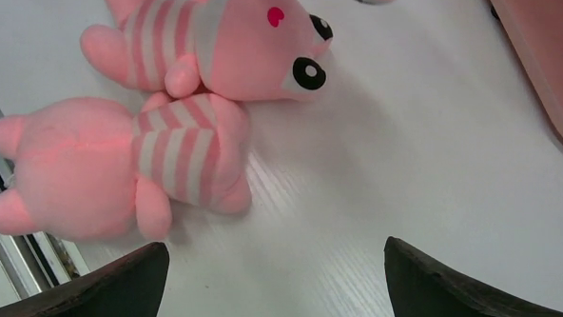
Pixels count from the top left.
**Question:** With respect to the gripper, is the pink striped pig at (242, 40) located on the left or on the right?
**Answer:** left

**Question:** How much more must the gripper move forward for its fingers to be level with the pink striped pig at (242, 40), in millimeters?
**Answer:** approximately 186mm

